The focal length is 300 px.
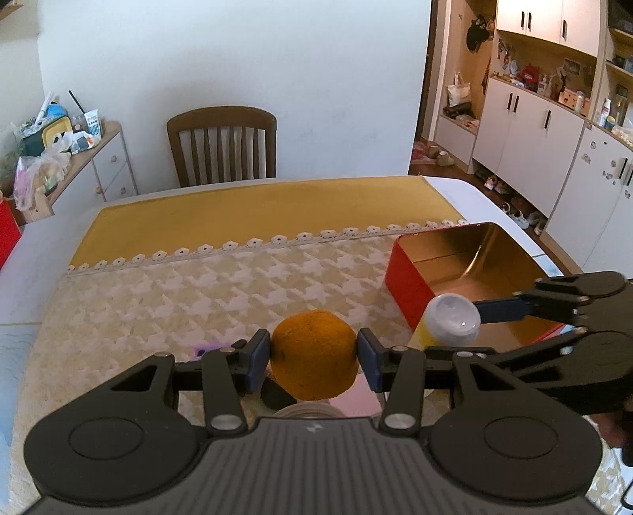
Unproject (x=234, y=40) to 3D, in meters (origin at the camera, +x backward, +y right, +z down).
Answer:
(-0.819, -0.286, -0.808)

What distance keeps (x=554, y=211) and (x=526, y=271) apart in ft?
6.23

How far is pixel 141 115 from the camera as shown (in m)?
0.91

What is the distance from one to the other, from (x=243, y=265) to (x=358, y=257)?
5.98 inches

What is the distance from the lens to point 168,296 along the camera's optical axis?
33.2 cm

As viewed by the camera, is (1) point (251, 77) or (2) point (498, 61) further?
(2) point (498, 61)

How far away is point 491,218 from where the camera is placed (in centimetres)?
49.4

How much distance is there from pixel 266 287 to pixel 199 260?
0.349 feet

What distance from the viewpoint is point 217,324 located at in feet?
1.01

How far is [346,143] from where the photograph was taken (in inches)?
47.99

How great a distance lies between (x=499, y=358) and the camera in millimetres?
123

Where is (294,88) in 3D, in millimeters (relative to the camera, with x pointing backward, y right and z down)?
(-1007, -74, -679)

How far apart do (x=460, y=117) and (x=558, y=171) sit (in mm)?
1325

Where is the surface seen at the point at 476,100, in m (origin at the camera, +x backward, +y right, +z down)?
(-2.318, 1.637, -1.640)

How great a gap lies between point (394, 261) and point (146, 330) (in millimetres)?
295

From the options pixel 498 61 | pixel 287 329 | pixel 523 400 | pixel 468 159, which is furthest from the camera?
pixel 468 159

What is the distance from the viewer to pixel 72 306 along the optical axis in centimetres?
30.6

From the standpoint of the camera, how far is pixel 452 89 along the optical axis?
235.3 centimetres

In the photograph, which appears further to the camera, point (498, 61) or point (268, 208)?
point (498, 61)

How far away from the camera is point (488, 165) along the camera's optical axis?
2.13m

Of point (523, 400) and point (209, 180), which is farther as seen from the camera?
point (209, 180)

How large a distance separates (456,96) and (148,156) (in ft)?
9.24

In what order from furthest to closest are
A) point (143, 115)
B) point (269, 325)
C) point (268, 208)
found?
1. point (143, 115)
2. point (268, 208)
3. point (269, 325)
